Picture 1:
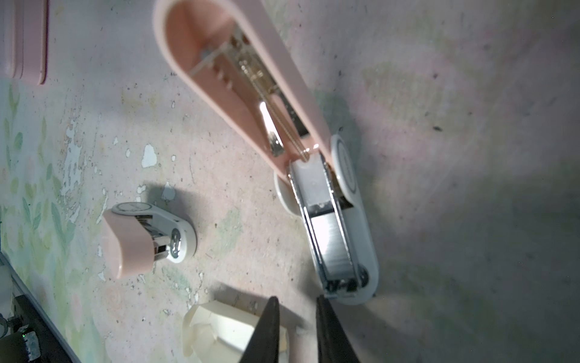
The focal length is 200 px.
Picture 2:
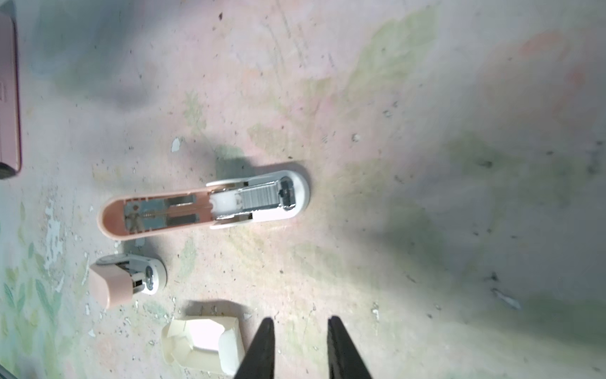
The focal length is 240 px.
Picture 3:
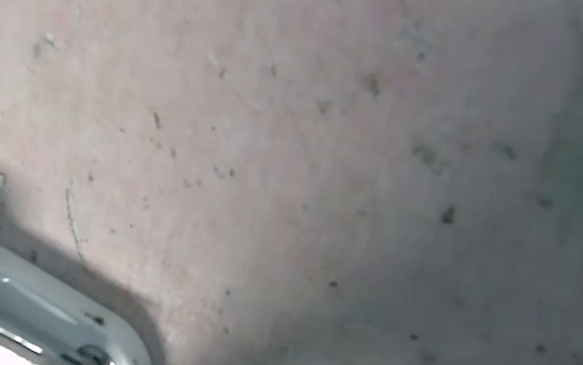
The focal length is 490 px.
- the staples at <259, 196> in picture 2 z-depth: 14.8 centimeters
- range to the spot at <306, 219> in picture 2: 14.8 centimeters
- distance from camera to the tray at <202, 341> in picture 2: 18.7 centimeters
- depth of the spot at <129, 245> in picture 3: 9.4 centimeters
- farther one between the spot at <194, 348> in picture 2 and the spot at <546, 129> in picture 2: The spot at <194, 348> in picture 2
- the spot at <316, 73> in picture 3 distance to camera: 8.7 centimeters
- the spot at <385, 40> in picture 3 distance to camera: 8.6 centimeters
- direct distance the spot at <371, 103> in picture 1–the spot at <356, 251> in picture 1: 6.0 centimeters
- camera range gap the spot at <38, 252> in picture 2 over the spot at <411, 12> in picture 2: 18.9 centimeters
